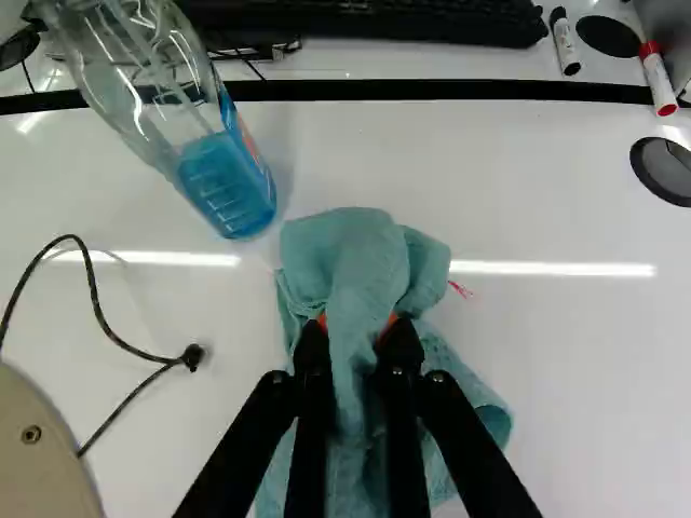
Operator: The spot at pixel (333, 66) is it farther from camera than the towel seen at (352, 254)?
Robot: yep
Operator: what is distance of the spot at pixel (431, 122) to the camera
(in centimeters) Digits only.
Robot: 28.2
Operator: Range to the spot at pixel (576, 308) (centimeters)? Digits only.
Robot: 21.3
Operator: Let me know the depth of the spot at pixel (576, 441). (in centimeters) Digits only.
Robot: 18.0
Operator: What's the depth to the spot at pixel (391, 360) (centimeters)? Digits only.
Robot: 12.1
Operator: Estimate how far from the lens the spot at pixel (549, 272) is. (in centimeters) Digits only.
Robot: 22.4
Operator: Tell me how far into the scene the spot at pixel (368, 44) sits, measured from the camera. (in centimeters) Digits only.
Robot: 31.7
